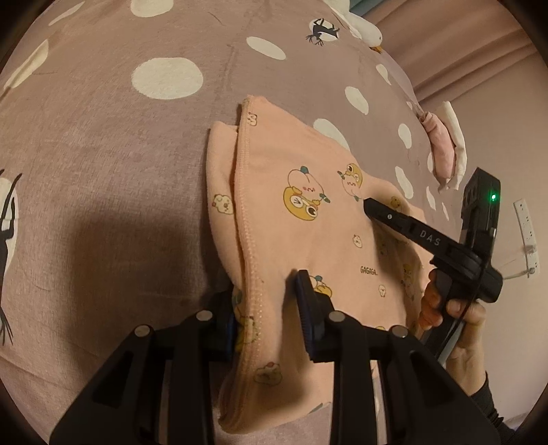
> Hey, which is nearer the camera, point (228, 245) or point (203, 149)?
point (228, 245)
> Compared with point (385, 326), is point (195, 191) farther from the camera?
no
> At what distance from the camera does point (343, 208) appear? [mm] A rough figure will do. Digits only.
183
